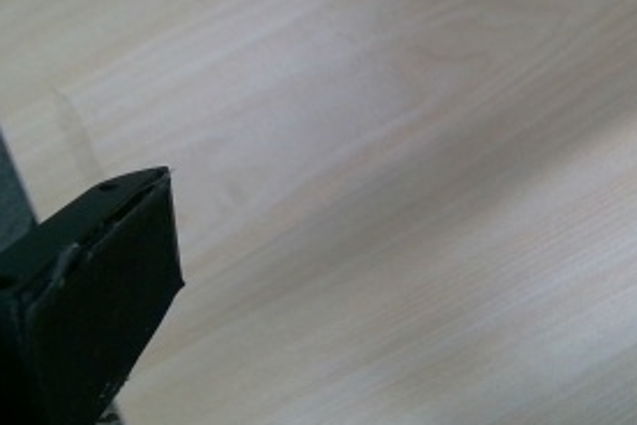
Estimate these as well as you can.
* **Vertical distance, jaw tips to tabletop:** 9.5 cm
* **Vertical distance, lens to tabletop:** 20.9 cm
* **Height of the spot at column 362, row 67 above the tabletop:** 0.0 cm
